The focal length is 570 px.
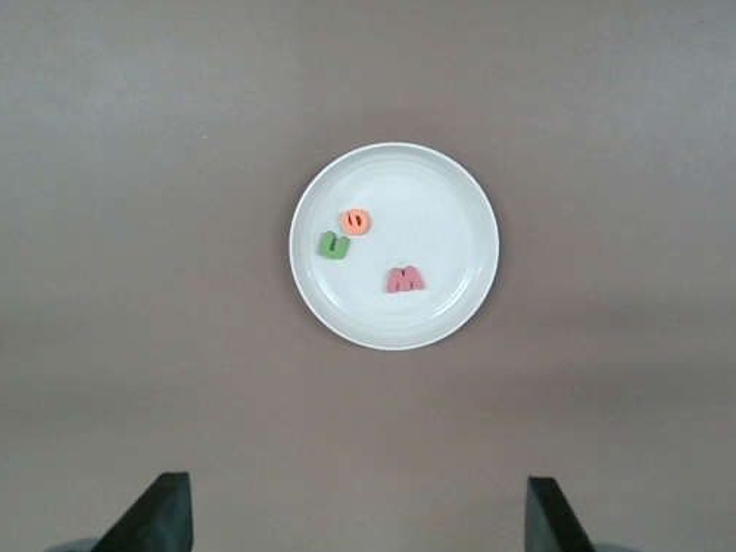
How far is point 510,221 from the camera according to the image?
554 millimetres

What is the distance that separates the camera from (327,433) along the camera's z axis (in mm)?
601

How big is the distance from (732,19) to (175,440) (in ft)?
2.267

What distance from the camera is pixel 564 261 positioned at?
55.9 cm

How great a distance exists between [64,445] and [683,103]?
71.7cm

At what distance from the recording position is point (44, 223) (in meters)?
0.570

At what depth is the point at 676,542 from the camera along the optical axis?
2.004 feet

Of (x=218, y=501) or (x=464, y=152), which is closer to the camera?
(x=464, y=152)

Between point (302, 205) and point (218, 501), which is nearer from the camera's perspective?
point (302, 205)

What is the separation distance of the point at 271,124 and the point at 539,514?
48.0 centimetres

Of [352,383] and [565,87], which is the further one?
[352,383]

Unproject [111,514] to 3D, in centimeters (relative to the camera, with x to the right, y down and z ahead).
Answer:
(-27.8, 25.9, 62.8)

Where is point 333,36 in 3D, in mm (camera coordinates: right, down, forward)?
(-31, -222, 529)

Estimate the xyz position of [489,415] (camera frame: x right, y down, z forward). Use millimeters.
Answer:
(128, 147, 591)

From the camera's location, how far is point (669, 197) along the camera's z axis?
544 mm

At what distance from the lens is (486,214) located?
1.749ft

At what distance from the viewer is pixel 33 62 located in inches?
21.36

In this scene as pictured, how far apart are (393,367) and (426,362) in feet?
0.110

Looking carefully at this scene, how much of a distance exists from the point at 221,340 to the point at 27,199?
0.229 metres

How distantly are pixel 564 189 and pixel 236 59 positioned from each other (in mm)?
334

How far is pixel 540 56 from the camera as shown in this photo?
0.526 meters
